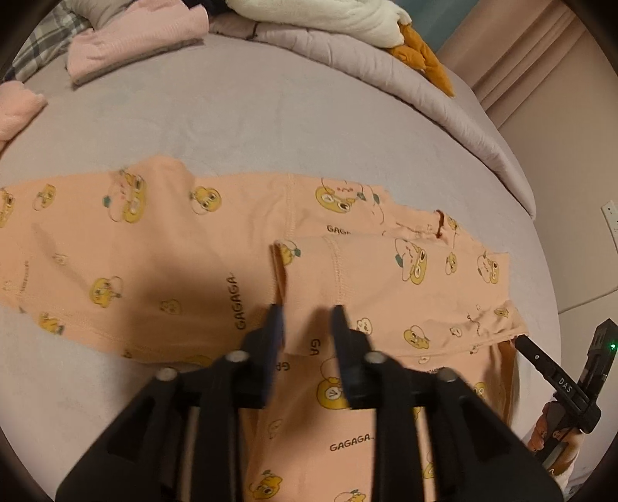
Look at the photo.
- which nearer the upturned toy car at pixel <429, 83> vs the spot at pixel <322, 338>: not in view
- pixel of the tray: no tray in view
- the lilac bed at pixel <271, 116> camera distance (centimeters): 22.5
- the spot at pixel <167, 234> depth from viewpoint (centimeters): 12.4
